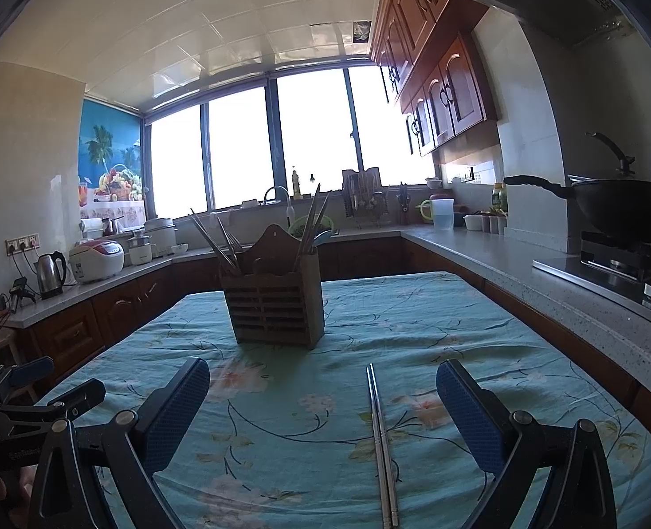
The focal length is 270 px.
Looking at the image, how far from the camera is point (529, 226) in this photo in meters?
0.701

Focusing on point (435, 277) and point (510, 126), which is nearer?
point (435, 277)

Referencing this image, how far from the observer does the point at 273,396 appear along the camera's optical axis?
25.0 cm

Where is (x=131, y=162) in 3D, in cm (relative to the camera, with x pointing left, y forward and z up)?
(150.7, 162.3, 82.1)

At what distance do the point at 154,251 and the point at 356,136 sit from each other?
5.536 feet

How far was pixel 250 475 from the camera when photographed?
15.0cm

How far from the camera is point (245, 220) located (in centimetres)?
192.1

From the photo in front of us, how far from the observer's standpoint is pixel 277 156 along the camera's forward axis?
1948 mm

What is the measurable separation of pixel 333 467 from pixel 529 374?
0.715 feet

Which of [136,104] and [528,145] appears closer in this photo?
[528,145]

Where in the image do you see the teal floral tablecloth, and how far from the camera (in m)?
(315,485), 0.140 m

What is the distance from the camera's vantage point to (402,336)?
34.2cm

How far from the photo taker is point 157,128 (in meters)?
1.810

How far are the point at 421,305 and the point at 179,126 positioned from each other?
7.579 feet

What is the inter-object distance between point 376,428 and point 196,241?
2.070 metres

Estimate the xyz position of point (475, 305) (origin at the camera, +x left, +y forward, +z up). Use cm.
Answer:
(-25.2, 40.7, -6.7)

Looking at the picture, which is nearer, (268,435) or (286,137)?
(268,435)

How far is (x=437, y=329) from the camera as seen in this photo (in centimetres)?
34.4
